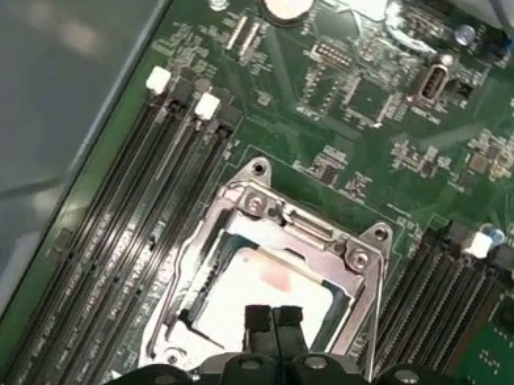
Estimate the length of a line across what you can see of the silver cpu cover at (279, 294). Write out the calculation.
Real size ≈ 8.5 cm
Edge pixels: (180, 251), (374, 336)
Size in pixels = √((374 - 180)² + (336 - 251)²) = 212 px
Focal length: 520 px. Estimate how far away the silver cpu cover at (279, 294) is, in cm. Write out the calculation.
Distance from the camera = focal length × real size / size in pixels = 520 × 8.5 / 212 = 20.8 cm
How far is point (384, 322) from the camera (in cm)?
20.7
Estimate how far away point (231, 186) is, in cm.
20.5
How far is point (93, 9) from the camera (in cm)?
14.5
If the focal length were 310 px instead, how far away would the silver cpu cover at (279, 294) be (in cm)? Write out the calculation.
Distance from the camera = focal length × real size / size in pixels = 310 × 8.5 / 212 = 12.4 cm
